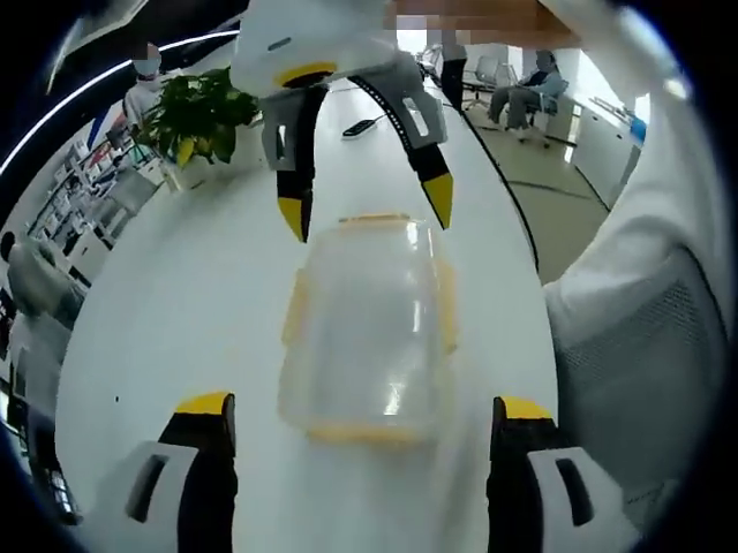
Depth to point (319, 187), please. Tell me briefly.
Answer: Point (319, 187) sits 39.5 centimeters from the camera.
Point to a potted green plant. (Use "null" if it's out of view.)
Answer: (206, 110)
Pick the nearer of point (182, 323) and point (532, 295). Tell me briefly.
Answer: Between point (182, 323) and point (532, 295), the one closer to the camera is point (532, 295).
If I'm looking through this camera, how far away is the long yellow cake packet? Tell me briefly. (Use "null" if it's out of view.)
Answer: null
